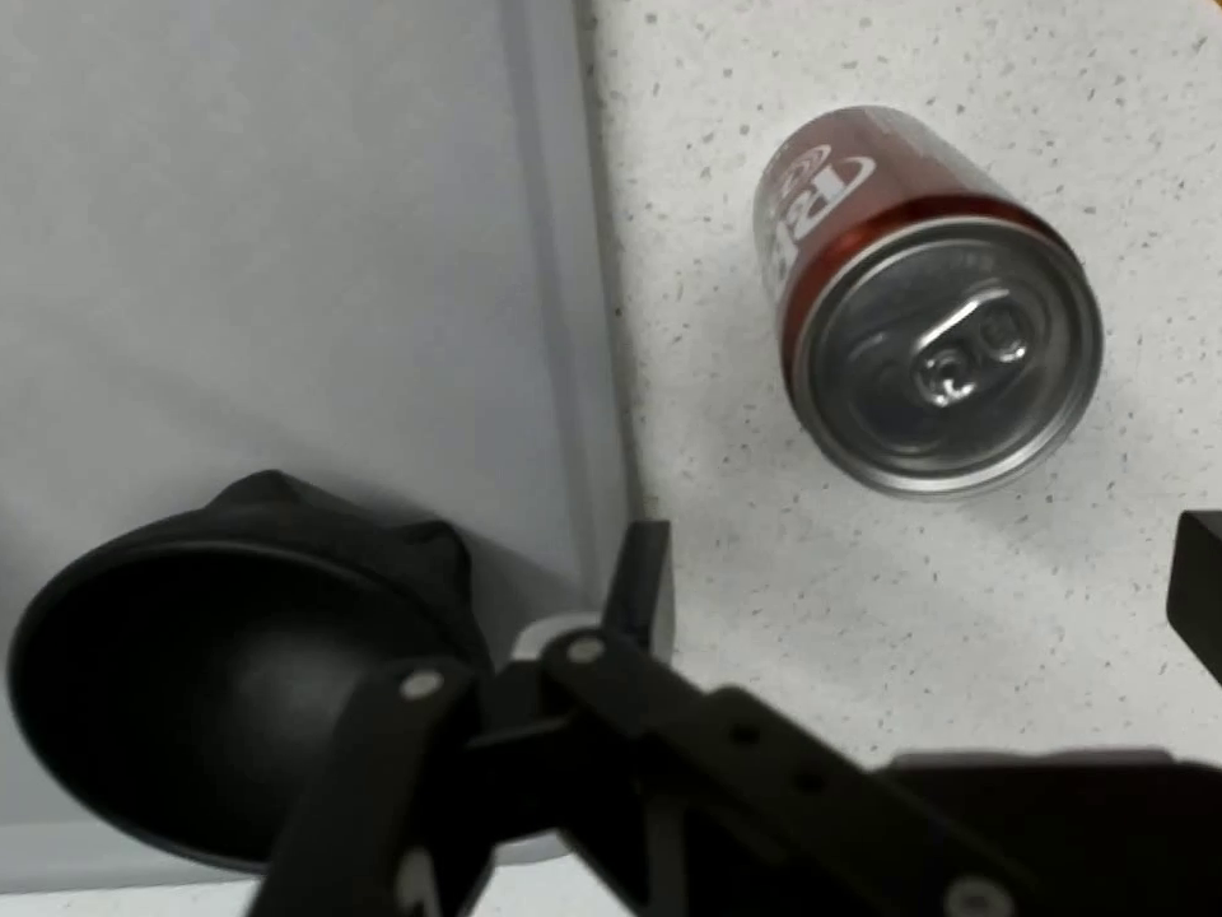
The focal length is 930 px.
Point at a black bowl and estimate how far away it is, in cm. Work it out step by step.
Location: (219, 688)
Edge pixels: (73, 797), (388, 521)
Size in the image = √((388 − 73)² + (797 − 521)²) = 419 px
Real size ≈ 11.5 cm
Depth = focal length × real size / size in the image = 930 × 11.5 / 419 = 25.5 cm
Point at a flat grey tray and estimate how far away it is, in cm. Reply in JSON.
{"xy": [308, 255], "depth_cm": 24.7}
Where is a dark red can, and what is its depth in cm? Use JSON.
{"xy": [931, 319], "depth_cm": 16.3}
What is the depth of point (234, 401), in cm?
26.7
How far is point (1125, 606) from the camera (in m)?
0.323
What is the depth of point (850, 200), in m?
0.171
